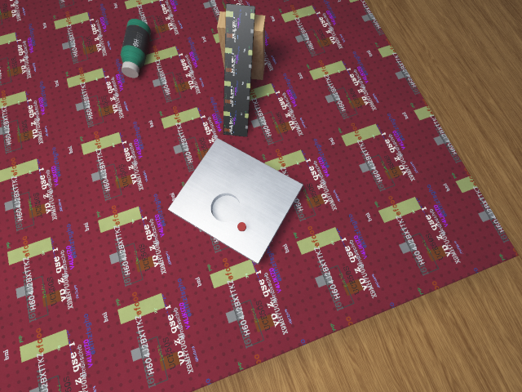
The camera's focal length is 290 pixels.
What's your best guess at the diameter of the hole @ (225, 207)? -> about 1.9 inches
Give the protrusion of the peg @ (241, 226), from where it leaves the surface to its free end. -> about 0.3 inches
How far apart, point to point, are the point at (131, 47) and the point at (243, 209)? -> about 14.9 inches
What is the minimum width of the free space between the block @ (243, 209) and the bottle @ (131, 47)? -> about 8.5 inches
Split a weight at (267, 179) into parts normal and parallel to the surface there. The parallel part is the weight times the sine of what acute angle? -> about 0 degrees
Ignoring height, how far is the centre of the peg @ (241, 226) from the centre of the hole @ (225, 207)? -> about 1.7 inches
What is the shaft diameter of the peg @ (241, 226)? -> about 0.5 inches
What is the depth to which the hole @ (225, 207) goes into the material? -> about 0.6 inches
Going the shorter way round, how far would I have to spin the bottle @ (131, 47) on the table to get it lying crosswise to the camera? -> about 87 degrees
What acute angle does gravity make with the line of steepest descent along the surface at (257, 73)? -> about 0 degrees
